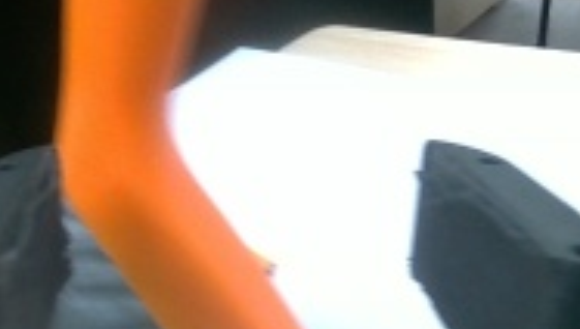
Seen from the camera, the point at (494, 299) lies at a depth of 83 millimeters.
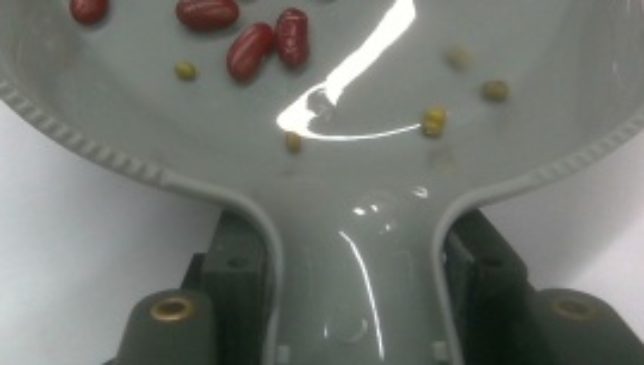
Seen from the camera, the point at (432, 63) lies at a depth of 143 millimeters.
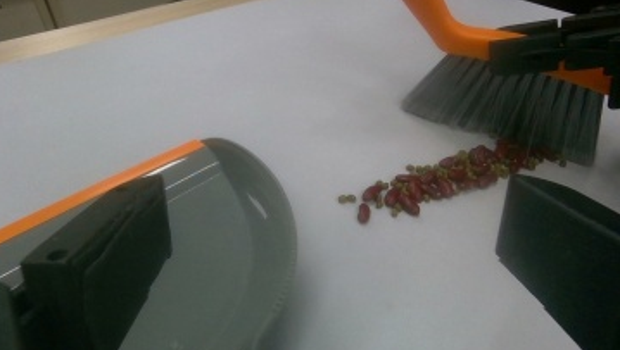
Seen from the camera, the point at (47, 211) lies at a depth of 203 millimeters.
